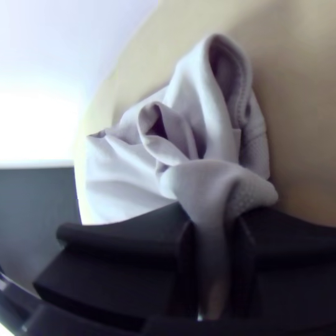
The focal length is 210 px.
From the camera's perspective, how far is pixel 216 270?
0.233 feet

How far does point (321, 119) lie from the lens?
0.07 metres

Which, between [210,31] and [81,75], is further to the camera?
[81,75]

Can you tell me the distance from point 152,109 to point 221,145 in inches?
1.75

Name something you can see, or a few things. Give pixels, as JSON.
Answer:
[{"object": "t-shirt", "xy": [202, 138]}]

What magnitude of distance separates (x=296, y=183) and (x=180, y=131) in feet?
0.20

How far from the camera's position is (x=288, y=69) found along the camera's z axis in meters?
0.08

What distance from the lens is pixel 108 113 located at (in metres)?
0.30

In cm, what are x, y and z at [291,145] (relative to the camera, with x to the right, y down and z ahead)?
(5.3, -0.9, 8.0)

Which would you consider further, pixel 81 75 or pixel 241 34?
pixel 81 75

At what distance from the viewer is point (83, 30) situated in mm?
230

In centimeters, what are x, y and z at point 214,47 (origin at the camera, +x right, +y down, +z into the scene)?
(2.0, -5.8, 8.9)

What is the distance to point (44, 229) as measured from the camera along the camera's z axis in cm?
145.0

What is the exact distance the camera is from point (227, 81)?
0.09 m

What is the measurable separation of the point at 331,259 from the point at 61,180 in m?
1.81

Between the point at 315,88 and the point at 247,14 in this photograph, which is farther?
the point at 247,14

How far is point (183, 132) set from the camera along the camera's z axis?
0.354ft

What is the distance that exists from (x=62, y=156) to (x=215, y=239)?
107.8cm
